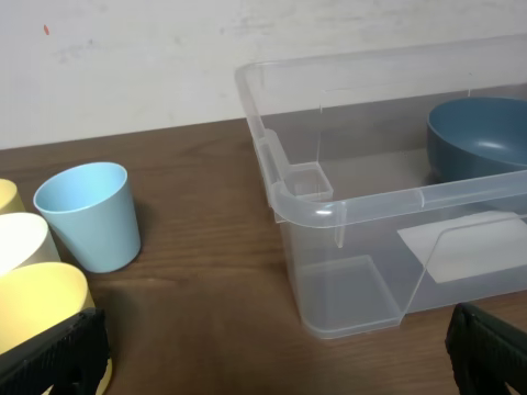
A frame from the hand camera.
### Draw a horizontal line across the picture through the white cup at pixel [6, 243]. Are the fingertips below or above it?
The fingertips appear below the white cup at pixel [6, 243] in the picture.

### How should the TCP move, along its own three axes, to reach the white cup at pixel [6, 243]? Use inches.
Measured from the fingertips in the end effector's frame, the white cup at pixel [6, 243] lies 8.3 in to the left, 3.3 in down and 6.6 in forward.

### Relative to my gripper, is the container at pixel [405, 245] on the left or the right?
Right.

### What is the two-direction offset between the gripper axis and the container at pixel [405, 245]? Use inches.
The alignment correction needed for the container at pixel [405, 245] in the gripper's frame is 3.2 in to the right and 1.8 in down.

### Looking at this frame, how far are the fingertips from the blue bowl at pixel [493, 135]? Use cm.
43.9 cm in a straight line.

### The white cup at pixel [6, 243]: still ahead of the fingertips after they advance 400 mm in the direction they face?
No

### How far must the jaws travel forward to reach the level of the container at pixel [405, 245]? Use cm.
10.5 cm in the pointing direction.

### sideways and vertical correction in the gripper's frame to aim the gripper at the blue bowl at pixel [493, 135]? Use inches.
You'd move 10.5 in to the right and 1.8 in down.

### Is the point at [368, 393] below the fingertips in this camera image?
Yes.

